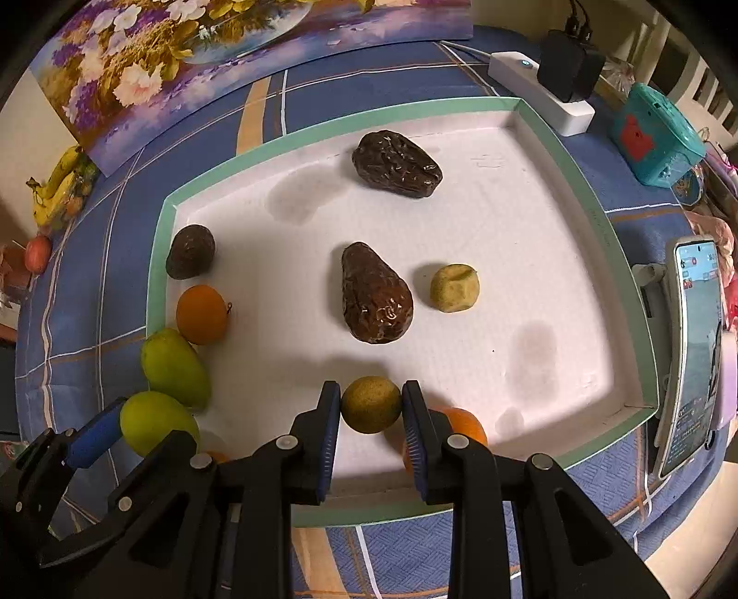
So how far away from us is the spot at pixel [443, 488] in this picture? Tell me briefly.
Somewhere near 6.5 centimeters.
the camera and the spot at pixel [589, 392] less than 5.3 centimeters apart? Answer yes or no.
no
Can you tell how far the spot at pixel [144, 363] is from the camera? Tell me briefly.
Estimated at 12.1 centimeters.
